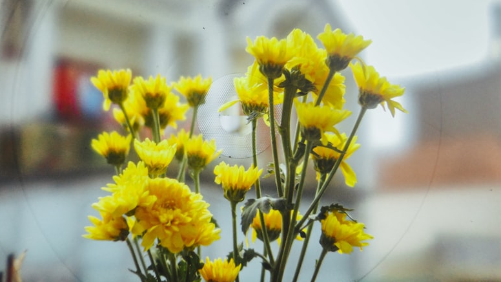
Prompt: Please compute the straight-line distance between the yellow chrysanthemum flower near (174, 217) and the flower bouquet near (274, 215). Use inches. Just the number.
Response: 3.5

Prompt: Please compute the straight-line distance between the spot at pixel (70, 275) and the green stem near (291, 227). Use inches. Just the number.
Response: 8.3

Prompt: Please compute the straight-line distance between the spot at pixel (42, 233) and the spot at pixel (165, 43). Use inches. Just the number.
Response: 8.0

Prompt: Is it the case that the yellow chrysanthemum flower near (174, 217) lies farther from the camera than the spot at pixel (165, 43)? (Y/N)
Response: N

